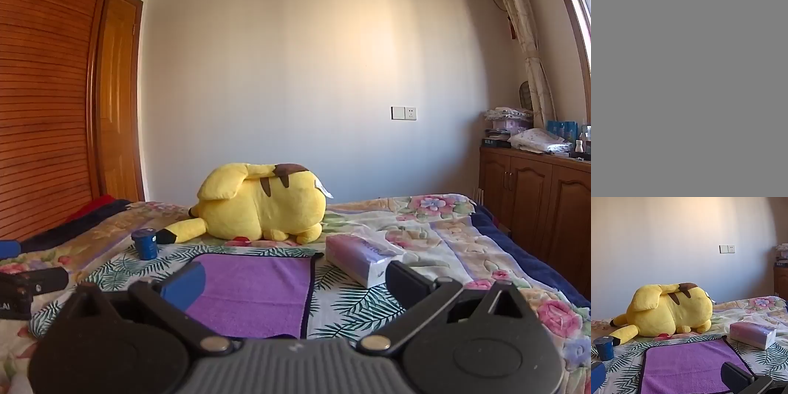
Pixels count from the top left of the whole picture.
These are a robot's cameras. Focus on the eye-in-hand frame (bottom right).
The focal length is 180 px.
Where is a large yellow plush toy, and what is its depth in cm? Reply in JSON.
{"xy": [669, 311], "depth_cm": 74.6}
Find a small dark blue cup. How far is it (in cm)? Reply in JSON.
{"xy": [604, 348], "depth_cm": 53.0}
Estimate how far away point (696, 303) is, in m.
0.744
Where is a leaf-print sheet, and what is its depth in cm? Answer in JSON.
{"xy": [624, 359], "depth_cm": 54.9}
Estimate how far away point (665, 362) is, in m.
0.503
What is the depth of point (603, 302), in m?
1.737
